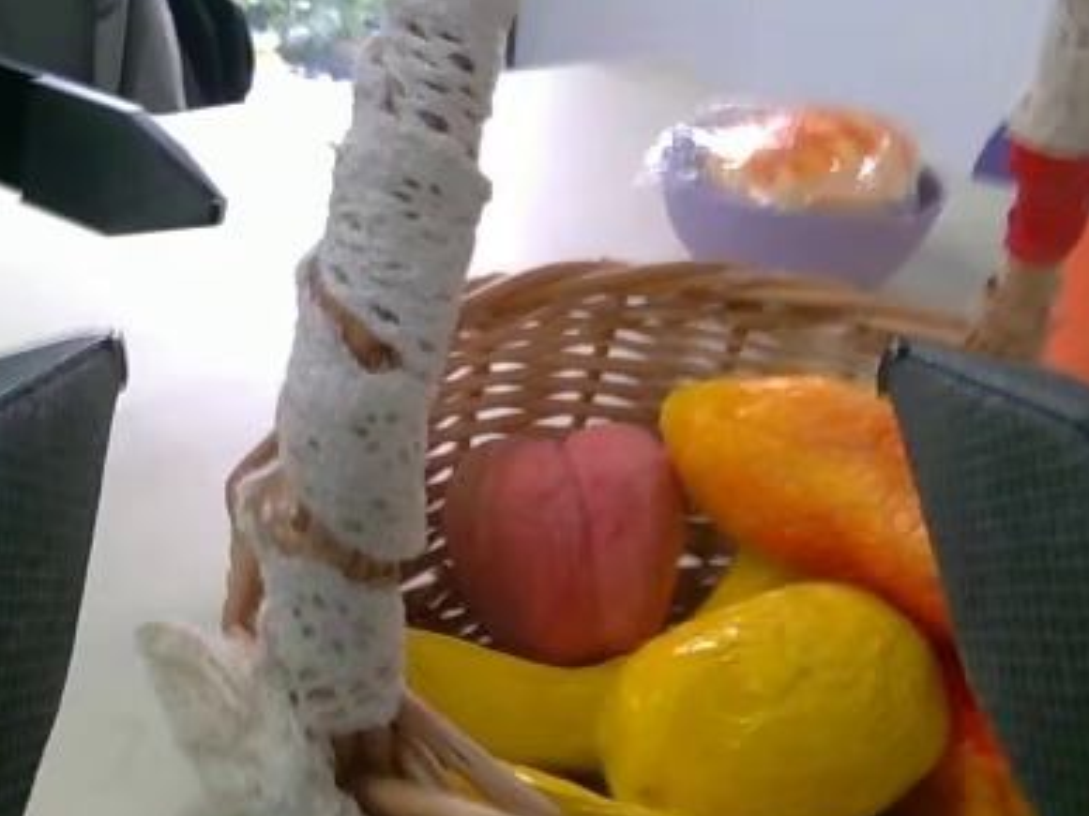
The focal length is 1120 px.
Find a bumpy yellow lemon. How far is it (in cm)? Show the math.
Location: (772, 721)
Edges: (612, 788), (935, 664)
Size in pixels = sqrt((935 - 612)^2 + (788 - 664)^2) = 346 px
Real size: about 6.8 cm
Distance = focal length * real size / size in pixels = 1120 * 6.8 / 346 = 22.0 cm
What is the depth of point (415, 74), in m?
0.116
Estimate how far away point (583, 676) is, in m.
0.241
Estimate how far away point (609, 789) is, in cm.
21.4
